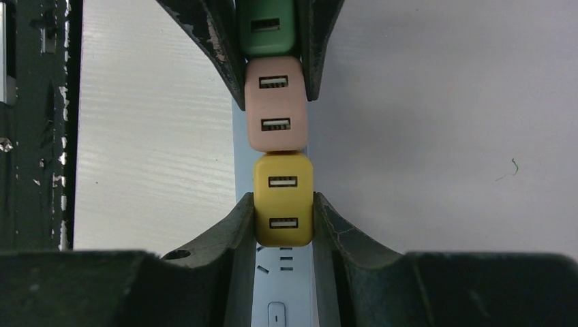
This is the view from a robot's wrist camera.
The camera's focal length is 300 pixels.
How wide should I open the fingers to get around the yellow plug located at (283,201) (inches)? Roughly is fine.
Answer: 1 inch
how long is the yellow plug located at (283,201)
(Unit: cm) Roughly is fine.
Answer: 4 centimetres
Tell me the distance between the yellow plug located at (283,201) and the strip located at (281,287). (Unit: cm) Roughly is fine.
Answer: 7 centimetres
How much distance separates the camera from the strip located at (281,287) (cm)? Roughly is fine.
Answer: 17 centimetres
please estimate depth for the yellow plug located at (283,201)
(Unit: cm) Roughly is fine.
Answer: 13 centimetres
